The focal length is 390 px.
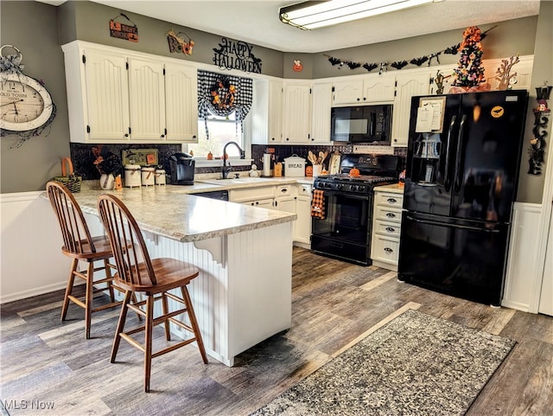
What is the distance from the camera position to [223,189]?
12.8ft

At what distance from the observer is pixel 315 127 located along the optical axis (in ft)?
16.4

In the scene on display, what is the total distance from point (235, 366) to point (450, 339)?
152cm

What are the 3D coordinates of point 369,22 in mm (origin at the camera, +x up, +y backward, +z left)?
(1753, -3650, -876)

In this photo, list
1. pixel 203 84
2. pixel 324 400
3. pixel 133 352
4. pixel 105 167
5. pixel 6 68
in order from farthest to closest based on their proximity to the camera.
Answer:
pixel 203 84, pixel 105 167, pixel 6 68, pixel 133 352, pixel 324 400

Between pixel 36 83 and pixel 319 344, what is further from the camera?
pixel 36 83

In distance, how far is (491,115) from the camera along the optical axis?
10.3 ft

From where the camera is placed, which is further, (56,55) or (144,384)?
(56,55)

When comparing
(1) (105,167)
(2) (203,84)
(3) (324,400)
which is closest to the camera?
(3) (324,400)

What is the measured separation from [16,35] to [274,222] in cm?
260

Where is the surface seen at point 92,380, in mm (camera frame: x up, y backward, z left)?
(-972, -2188, 1043)

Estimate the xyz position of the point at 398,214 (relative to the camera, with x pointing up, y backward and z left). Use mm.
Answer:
(-62, -3965, -1253)

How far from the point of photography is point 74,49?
10.3ft

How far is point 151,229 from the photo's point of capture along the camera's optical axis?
2125 millimetres

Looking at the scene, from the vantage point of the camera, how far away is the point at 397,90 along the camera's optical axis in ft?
14.0

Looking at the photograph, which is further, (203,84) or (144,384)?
(203,84)

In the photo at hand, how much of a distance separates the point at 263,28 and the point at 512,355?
3.51m

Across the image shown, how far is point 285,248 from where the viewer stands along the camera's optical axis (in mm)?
2627

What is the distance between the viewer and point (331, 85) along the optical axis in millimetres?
4797

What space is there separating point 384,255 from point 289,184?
4.62ft

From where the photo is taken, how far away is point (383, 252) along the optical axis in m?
4.15

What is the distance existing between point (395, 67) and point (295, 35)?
1.17 meters

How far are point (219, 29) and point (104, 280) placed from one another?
271cm
